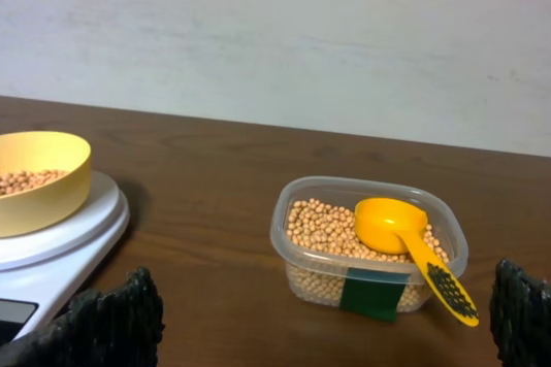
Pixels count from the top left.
What forward distance along the gripper's axis separates the fingertips from the bowl located at (31,151), in centimeters? Just the number.
=> 23.1
Which direction, left or right, aligns the end effector with the yellow scoop located at (391,222)?
=> right
Teleop check — nudging the hand 40 centimeters forward, would it still be short of the yellow scoop located at (391,222)? Reply YES or NO.
=> NO
For alignment with the bowl located at (31,151), is a left correction of the hand required? Reply YES or NO.
=> YES
